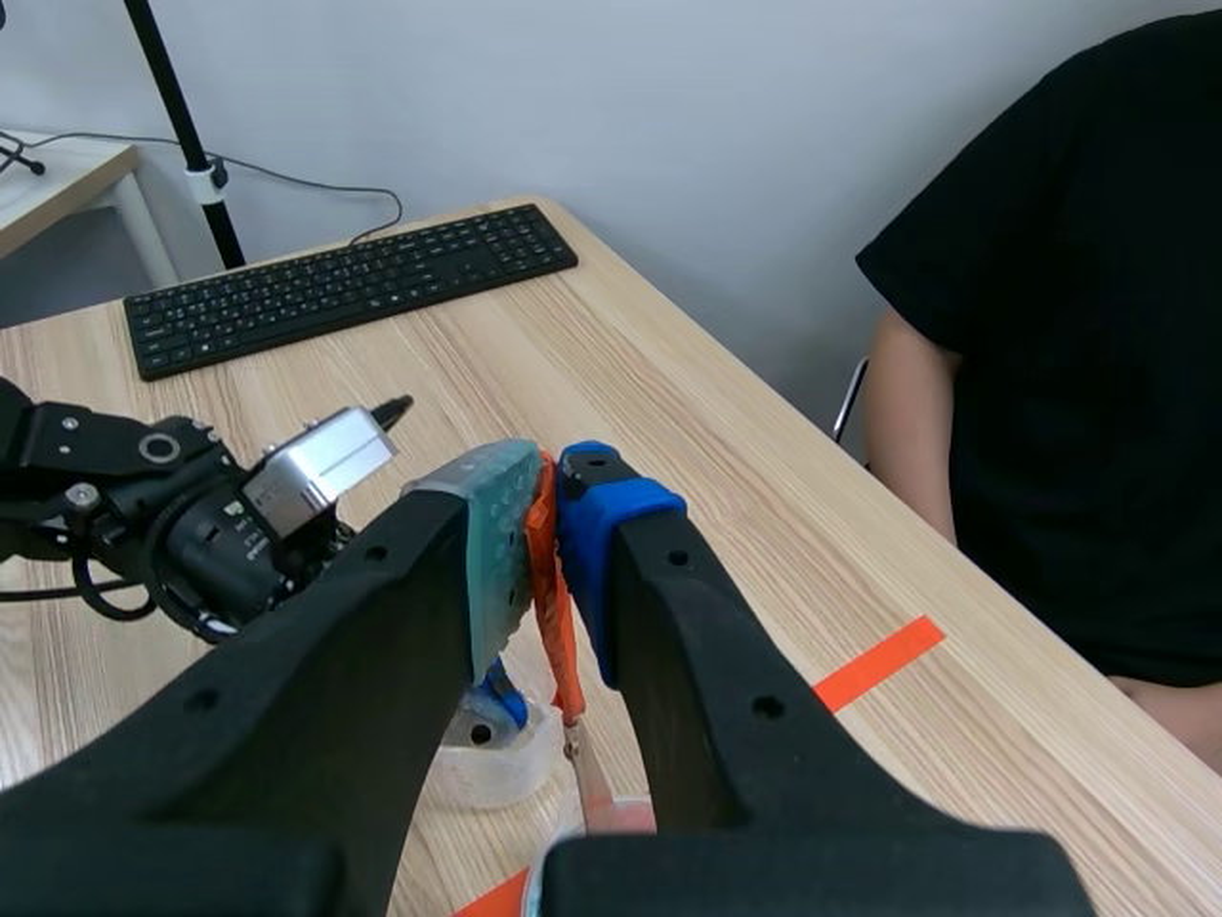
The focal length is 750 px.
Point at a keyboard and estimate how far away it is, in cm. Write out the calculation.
Location: (346, 285)
Edges: (132, 341), (559, 232)
Size in pixels = √((559 − 132)² + (341 − 232)²) = 441 px
True size ≈ 42.1 cm
Distance from the camera = focal length × true size / size in pixels = 750 × 42.1 / 441 = 71.6 cm
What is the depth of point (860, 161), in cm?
81.1
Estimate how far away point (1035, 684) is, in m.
0.468
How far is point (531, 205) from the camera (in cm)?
84.3
